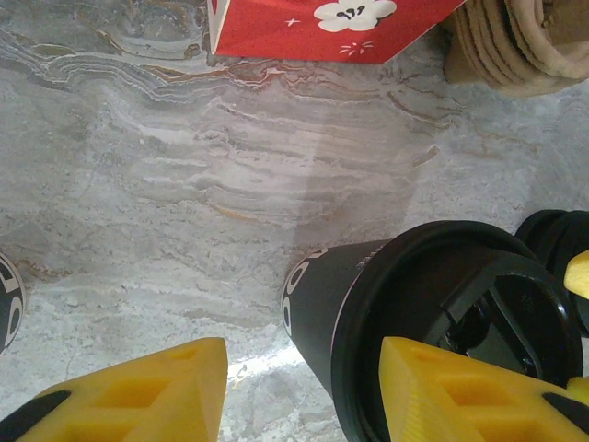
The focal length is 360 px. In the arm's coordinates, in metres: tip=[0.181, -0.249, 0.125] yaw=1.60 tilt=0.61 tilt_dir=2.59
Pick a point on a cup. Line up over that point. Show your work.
Cup: pixel (368, 312)
Going straight down, the gripper lands at: (230, 296)
Offset right in the image ~ 0.021 m
Offset up in the image ~ 0.009 m, after correcting for the viewing angle (in raw pixels, the point is below the landing spot)
Image right, in the arm's axes = (cos(yaw), sin(yaw)) = (cos(1.60), sin(1.60)) = (-0.029, 1.000)
Image up, in the arm's axes = (-sin(yaw), cos(yaw)) = (-1.000, -0.029)
Move = offset right * image right + offset up * image up = 0.021 * (-0.029, 1.000) + 0.009 * (-1.000, -0.029) = (-0.010, 0.021) m
Goal = tip + move = (0.181, -0.249) + (-0.010, 0.021) = (0.171, -0.228) m
Length of the move = sqrt((-0.010)**2 + 0.021**2) = 0.023 m
Lined up before the move (within 0.02 m)? 0.023 >= 0.02, so no
